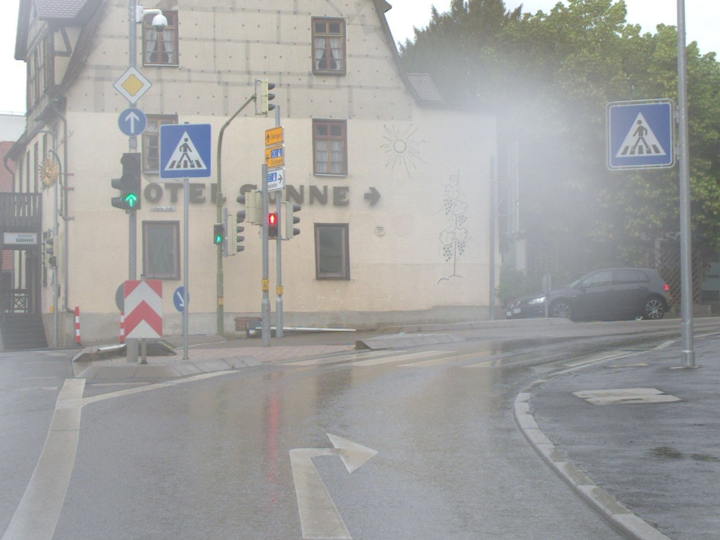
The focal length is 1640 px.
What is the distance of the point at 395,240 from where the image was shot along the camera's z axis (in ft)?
159

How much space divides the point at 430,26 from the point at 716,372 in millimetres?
46242

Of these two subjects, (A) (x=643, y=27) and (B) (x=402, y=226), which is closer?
(B) (x=402, y=226)

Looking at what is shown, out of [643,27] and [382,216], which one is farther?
[643,27]

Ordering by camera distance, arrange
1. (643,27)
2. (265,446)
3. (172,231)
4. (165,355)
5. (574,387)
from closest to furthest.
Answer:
(574,387), (265,446), (165,355), (172,231), (643,27)

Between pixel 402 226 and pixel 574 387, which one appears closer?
pixel 574 387

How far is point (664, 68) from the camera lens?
51497mm

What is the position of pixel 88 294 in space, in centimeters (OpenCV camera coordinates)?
(-759, 69, 4587)

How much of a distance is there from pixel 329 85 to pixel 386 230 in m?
4.57

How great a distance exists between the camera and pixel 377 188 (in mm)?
48524

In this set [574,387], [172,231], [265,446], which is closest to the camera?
[574,387]

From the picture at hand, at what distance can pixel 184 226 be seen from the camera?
4682 cm

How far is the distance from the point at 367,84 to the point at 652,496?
39197 millimetres

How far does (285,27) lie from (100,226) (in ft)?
26.2

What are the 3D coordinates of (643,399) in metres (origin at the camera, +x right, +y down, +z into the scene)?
(2.70, 1.23, 15.73)

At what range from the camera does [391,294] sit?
48464 mm

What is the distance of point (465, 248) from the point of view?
49183 mm

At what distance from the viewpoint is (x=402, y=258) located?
4860cm

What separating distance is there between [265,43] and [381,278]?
24.9 ft

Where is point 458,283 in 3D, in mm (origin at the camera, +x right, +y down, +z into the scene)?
(2930, 397, 49134)

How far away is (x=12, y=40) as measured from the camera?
22.6 meters

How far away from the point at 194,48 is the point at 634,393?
106 feet

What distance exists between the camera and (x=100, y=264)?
4599 centimetres
